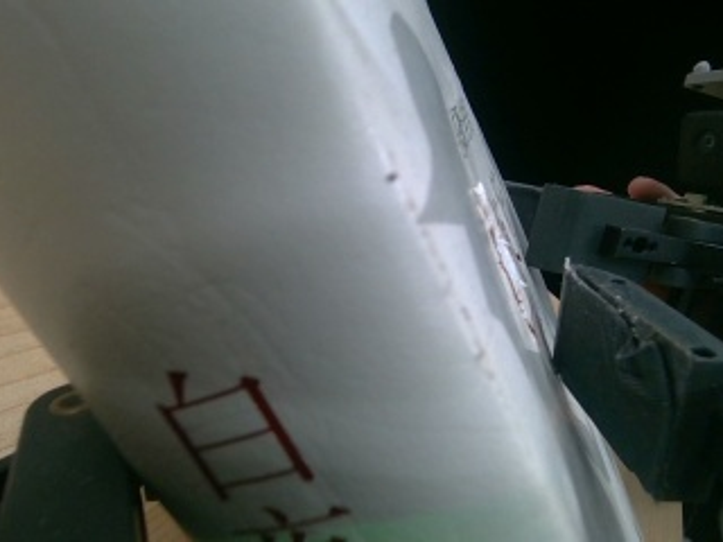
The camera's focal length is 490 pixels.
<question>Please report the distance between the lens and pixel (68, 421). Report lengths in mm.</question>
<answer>67 mm</answer>
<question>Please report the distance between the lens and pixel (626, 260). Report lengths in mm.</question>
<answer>137 mm</answer>
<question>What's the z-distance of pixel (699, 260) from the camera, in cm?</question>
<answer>14.2 cm</answer>
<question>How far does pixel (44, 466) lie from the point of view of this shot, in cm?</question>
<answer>6.0 cm</answer>
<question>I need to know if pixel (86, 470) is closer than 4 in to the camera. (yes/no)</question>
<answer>Yes</answer>
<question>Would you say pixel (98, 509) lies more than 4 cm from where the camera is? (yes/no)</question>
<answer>Yes</answer>
